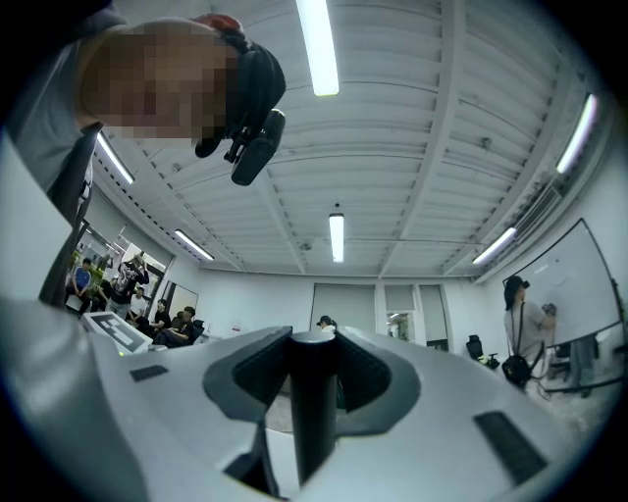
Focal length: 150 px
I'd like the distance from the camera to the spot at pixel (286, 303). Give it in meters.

3.480 meters

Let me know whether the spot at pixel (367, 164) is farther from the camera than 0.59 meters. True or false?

true

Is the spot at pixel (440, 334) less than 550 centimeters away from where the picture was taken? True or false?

true

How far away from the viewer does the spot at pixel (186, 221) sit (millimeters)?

2287 millimeters

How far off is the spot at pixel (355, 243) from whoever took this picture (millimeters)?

2715 millimeters

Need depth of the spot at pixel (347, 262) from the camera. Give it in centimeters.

333.5 centimeters

